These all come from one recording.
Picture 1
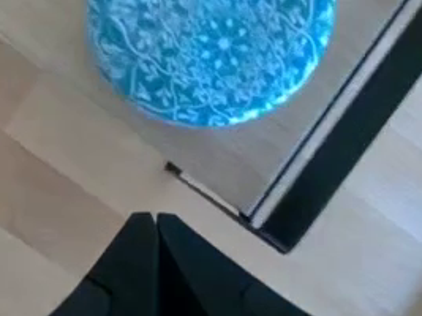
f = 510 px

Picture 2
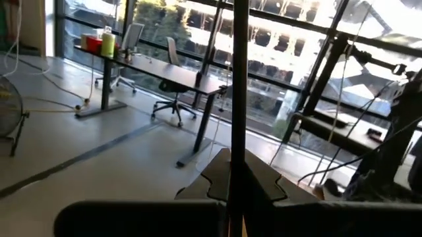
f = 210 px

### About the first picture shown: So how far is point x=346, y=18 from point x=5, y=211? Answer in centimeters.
21.6

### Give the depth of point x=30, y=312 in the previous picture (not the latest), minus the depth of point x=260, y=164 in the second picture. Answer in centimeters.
21.7

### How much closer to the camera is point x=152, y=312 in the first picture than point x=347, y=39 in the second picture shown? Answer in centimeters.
86.5

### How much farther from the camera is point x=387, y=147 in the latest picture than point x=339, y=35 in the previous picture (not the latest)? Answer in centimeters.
34.4

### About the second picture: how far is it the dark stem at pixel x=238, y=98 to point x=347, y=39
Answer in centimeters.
108.6

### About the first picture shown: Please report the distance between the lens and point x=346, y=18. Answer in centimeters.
17.7

